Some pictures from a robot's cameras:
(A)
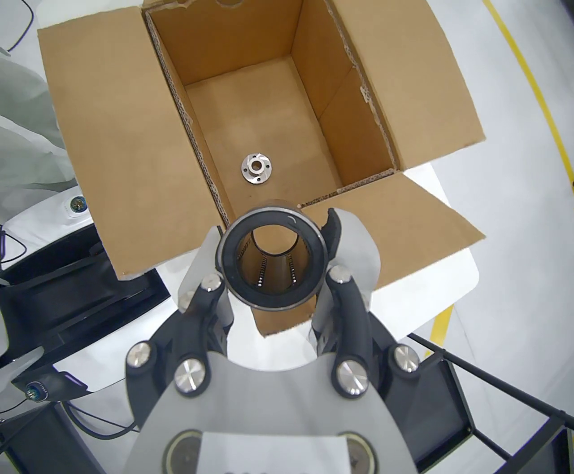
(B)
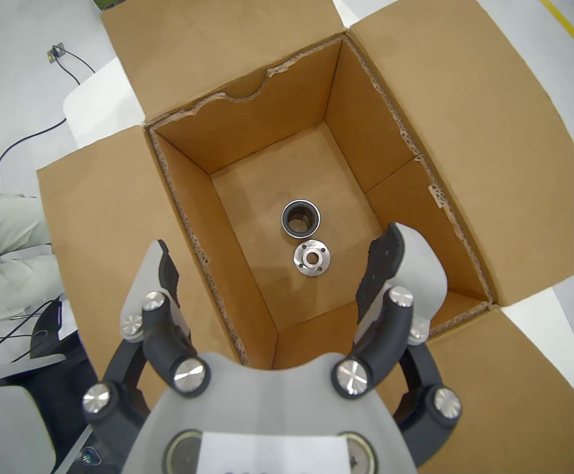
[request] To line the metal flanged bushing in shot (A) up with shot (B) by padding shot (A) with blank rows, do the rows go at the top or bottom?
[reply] top
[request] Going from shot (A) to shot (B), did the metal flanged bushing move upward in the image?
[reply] no
